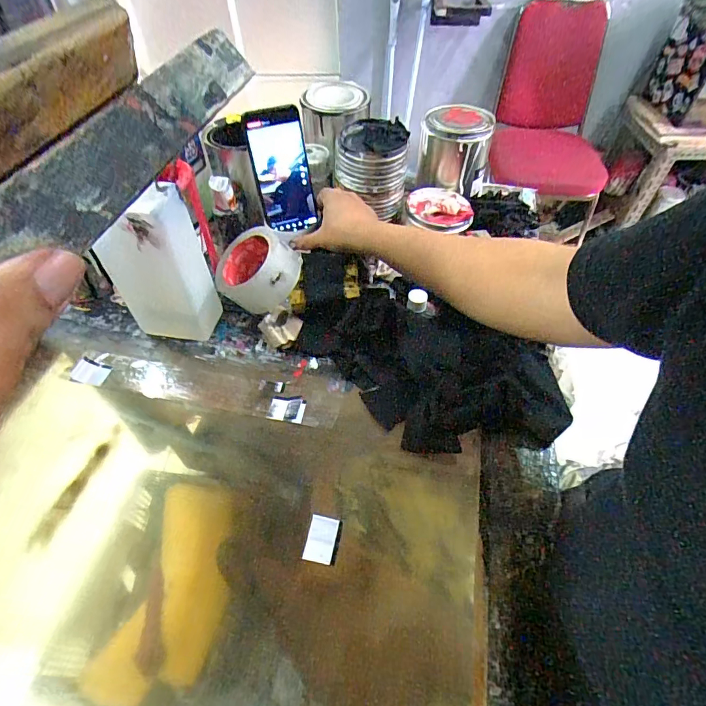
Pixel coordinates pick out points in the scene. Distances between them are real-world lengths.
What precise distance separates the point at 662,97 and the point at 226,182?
1707 millimetres

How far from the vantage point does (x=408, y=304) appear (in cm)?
58.9

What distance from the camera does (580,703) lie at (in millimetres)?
351

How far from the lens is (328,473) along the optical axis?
1.915 ft

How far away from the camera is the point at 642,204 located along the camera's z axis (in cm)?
163.7

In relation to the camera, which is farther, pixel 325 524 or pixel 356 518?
pixel 356 518

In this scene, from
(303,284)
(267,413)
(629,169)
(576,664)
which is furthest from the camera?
(629,169)

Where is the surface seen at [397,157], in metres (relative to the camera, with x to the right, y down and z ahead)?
(0.061, -0.269, 0.585)

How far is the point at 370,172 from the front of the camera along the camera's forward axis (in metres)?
0.59

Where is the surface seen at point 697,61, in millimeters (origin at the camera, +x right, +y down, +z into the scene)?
(1104, -934, 1354)

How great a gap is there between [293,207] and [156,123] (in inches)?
16.95

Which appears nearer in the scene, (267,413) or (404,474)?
(267,413)

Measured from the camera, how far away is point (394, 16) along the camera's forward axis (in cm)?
154.6

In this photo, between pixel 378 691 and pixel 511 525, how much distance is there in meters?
0.26

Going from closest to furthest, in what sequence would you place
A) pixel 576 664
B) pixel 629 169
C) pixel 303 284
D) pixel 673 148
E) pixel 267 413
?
pixel 576 664 → pixel 267 413 → pixel 303 284 → pixel 673 148 → pixel 629 169

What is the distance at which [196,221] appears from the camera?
0.55 m

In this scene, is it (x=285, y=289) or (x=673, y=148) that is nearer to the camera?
(x=285, y=289)

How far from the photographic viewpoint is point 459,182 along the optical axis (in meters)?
0.67

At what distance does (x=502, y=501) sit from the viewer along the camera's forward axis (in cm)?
43.0

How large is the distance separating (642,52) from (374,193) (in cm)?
161.9

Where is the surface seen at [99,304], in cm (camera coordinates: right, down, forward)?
(-35.9, -6.8, 60.1)

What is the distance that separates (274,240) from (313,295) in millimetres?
83

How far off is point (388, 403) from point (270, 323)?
0.595 ft
